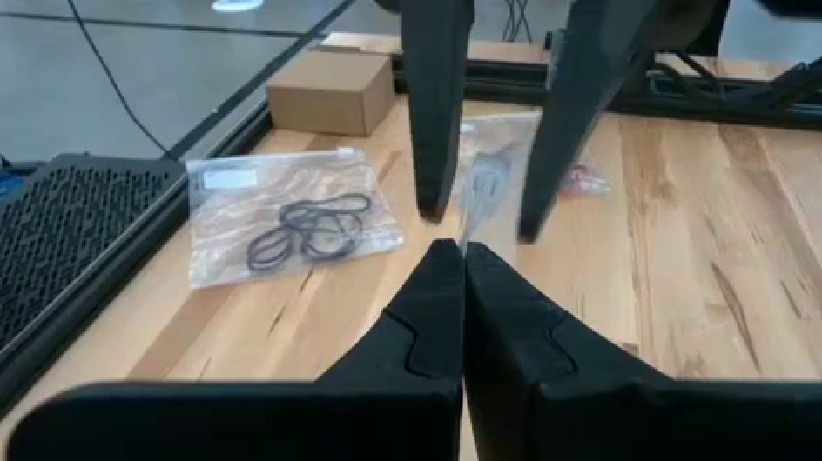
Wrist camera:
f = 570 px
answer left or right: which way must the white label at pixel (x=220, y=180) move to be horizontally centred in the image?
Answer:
Right.
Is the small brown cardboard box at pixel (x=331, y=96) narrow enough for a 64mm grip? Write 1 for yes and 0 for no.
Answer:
0
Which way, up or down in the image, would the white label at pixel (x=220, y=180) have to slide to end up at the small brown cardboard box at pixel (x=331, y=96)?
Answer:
Up.
